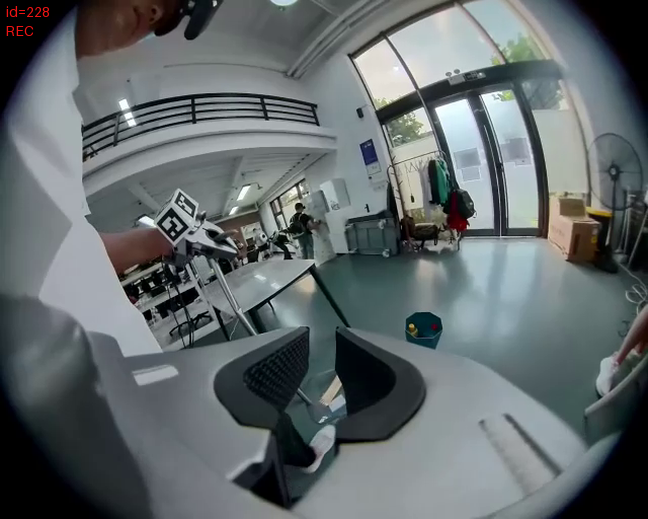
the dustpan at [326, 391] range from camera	0.8 m
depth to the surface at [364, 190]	2.9 m
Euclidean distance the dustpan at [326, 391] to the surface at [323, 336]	0.5 m
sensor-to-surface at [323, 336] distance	1.3 m
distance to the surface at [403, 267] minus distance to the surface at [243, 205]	-2.6 m
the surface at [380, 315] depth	1.3 m
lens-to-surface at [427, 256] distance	2.1 m
